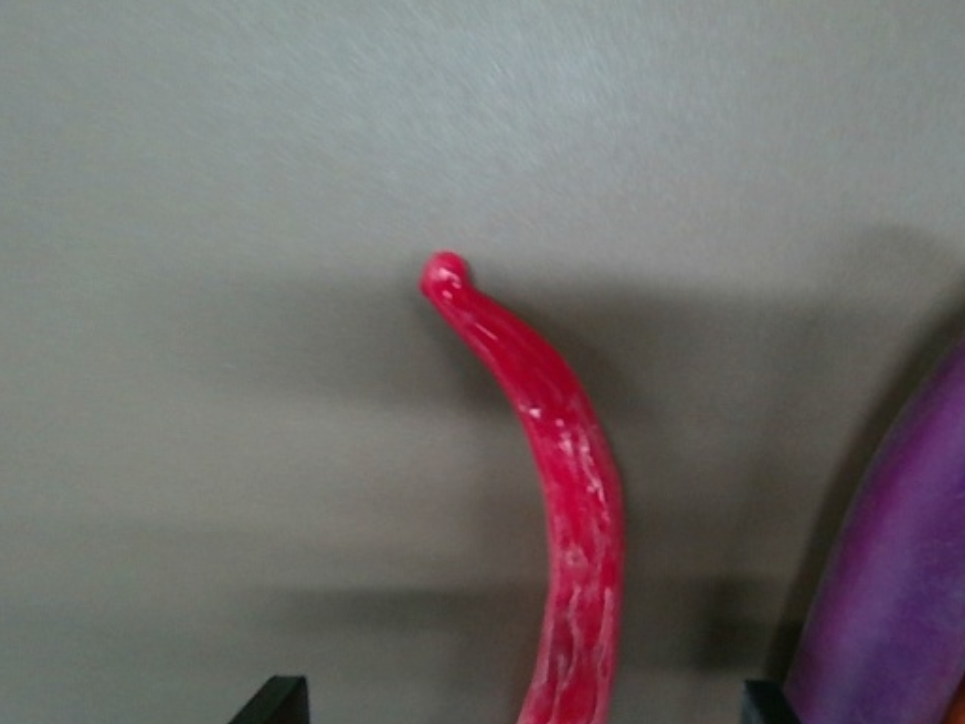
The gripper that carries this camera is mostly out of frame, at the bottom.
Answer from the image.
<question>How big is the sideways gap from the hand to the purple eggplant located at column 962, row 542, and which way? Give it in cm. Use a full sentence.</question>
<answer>The left-right offset of the purple eggplant located at column 962, row 542 with respect to the end effector is 10.0cm right.</answer>
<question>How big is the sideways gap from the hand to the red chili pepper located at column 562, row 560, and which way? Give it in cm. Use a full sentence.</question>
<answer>The left-right offset of the red chili pepper located at column 562, row 560 with respect to the end effector is 0.8cm right.</answer>
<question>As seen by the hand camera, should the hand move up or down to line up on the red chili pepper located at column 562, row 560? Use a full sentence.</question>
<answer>To point right at the red chili pepper located at column 562, row 560, the image-frame shift for the gripper is up.</answer>
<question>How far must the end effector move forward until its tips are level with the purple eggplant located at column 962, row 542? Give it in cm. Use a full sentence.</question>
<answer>The approach depth from the fingertips to the purple eggplant located at column 962, row 542 is about 0.7cm.</answer>
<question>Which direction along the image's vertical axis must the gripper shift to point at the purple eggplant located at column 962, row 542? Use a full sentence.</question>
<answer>For the jaws to point directly at the purple eggplant located at column 962, row 542, the camera frame direction is up.</answer>
